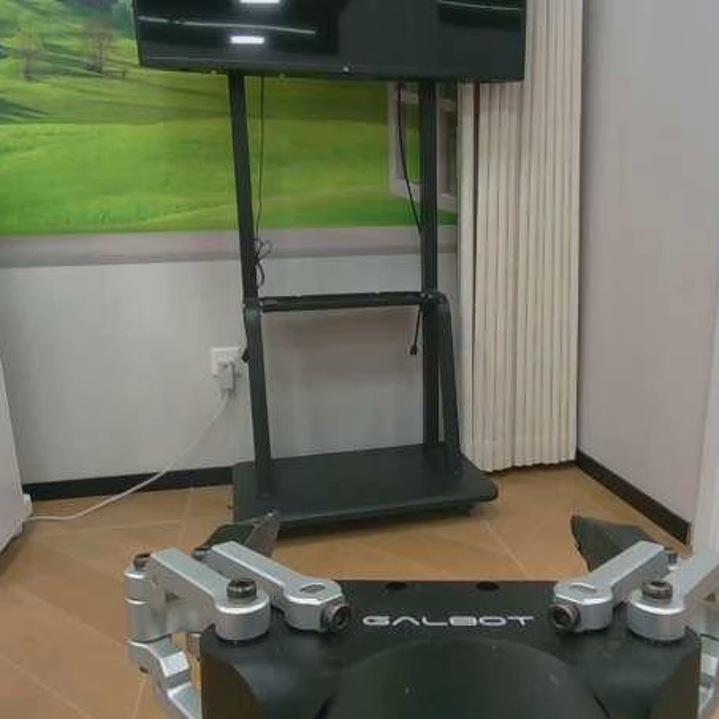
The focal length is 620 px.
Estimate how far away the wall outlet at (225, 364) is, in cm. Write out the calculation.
True size ≈ 12.8 cm
Edges: (225, 347), (225, 390)
Apparent size = 390 - 347 = 43 px
Depth = focal length × true size / apparent size = 620 × 12.8 / 43 = 184.6 cm
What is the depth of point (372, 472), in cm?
179.4
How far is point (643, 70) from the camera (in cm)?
154.4
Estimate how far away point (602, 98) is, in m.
1.714
